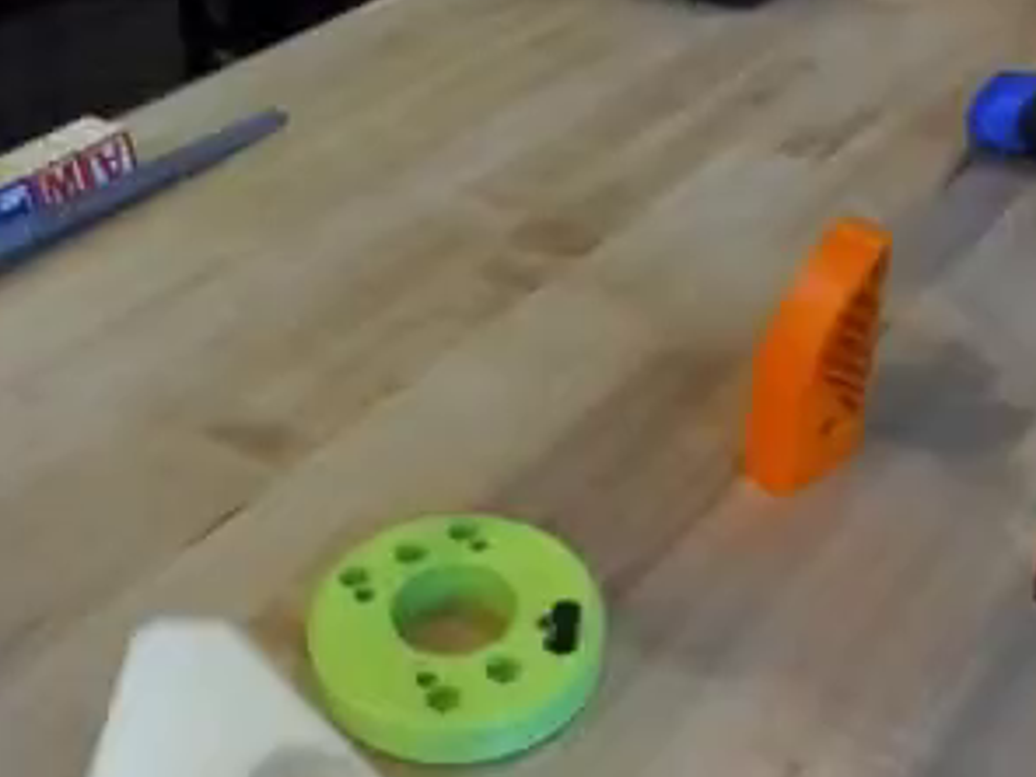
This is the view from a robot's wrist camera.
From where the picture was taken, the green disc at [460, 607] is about 40.3cm away.
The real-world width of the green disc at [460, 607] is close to 8.6cm.
